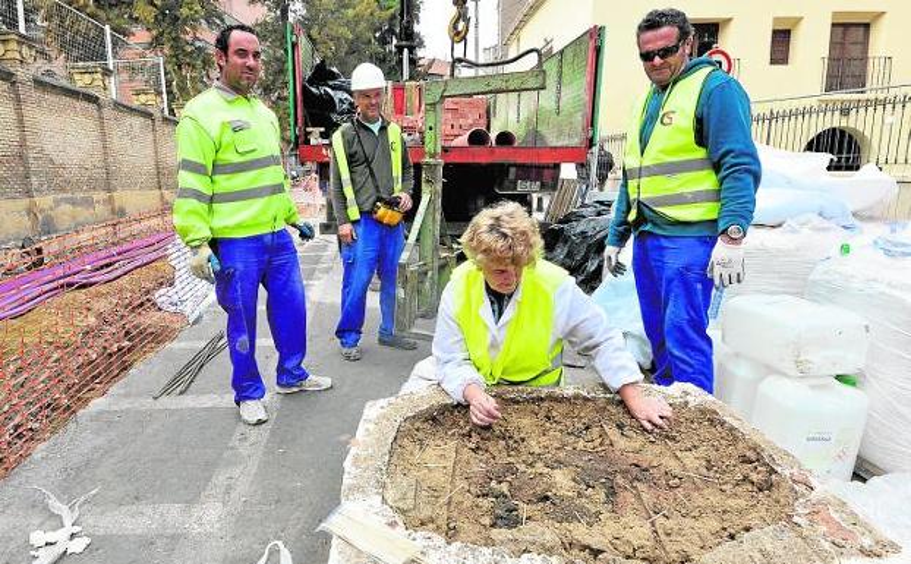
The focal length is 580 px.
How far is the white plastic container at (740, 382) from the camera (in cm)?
265.0
